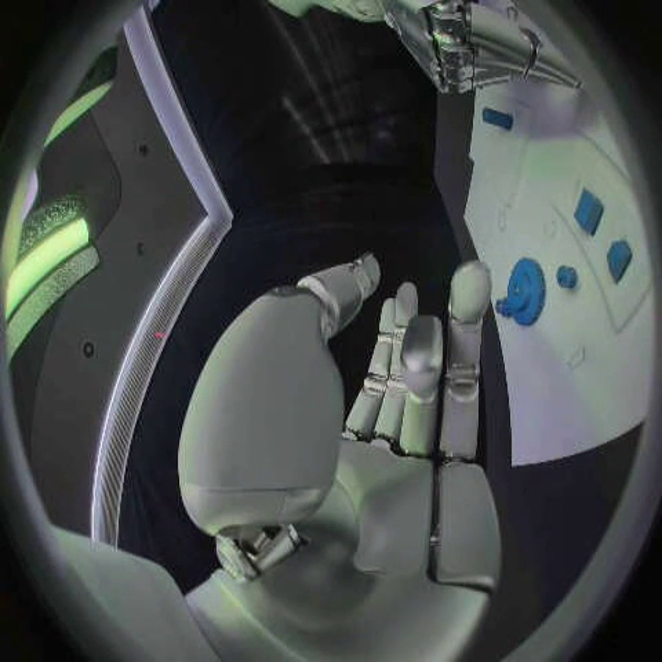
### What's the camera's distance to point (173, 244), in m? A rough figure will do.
Approx. 1.01 m.

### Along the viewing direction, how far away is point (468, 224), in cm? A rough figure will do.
Approx. 32 cm.

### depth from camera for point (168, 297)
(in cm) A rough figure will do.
Approx. 102 cm.

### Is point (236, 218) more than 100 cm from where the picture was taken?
Yes.

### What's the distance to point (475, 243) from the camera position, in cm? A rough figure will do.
Approx. 29 cm.

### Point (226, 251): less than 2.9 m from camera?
Yes.

